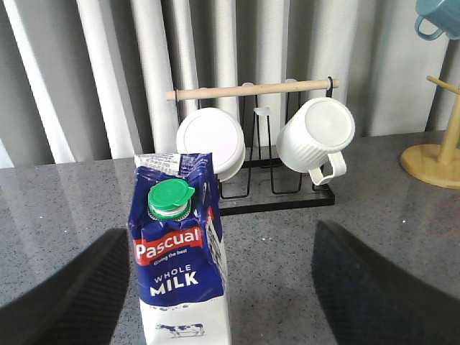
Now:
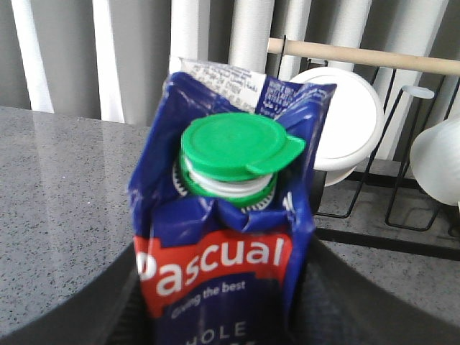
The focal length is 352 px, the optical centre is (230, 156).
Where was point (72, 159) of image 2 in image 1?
[41, 202]
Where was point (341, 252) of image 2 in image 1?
[245, 219]
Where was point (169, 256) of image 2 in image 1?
moved
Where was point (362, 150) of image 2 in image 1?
[234, 156]
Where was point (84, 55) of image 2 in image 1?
[27, 116]
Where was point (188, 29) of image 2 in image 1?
[108, 84]
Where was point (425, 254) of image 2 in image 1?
[299, 207]
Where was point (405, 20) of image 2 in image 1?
[261, 51]
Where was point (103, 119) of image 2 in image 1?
[55, 162]
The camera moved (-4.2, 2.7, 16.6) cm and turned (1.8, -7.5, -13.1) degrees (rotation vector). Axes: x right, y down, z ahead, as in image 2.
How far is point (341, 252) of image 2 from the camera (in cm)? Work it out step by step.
In image 1: (245, 219)
Lens distortion: small
With the camera's turn undone = (245, 219) rotated by (-1.8, 7.5, 13.1) degrees = (275, 238)
Parallax in x = 275 - 341 = -66 px
Pixels from centre = 275 - 230 = 45 px
Depth = (focal length * move right - pixels from centre * move ahead) / parallax = (352 * (-4.2) - 45 * 16.6) / (-66) = (-1478.4 - 747) / (-66) = -2225.4 / (-66) = 33.7 cm
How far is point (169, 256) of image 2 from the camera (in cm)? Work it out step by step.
In image 1: it moved, so can't triangulate
Estimated depth ≈ 7.8 cm
